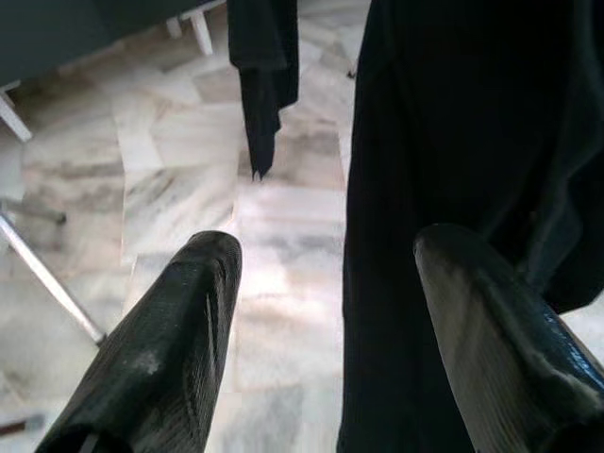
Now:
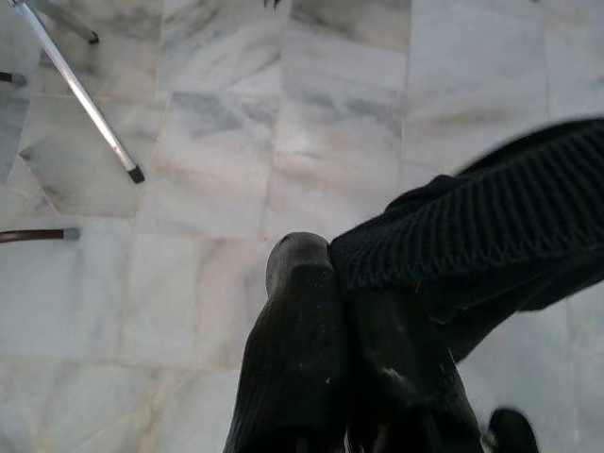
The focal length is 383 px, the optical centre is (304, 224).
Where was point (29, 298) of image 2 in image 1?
out of view
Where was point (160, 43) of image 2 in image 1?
[123, 213]
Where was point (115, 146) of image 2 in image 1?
[82, 319]
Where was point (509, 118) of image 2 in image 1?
hidden
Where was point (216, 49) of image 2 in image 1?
[175, 211]
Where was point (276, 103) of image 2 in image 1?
hidden
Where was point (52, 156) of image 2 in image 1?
[16, 339]
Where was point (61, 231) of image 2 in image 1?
[23, 424]
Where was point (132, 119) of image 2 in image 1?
[99, 288]
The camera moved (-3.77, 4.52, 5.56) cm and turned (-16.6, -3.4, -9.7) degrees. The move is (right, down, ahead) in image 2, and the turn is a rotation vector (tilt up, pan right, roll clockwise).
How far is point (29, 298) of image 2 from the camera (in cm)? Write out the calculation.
In image 1: out of view, so can't triangulate
Depth by eye ≈ 72.5 cm
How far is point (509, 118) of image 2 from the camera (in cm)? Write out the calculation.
In image 1: hidden, so can't triangulate
Depth by eye ≈ 83.0 cm
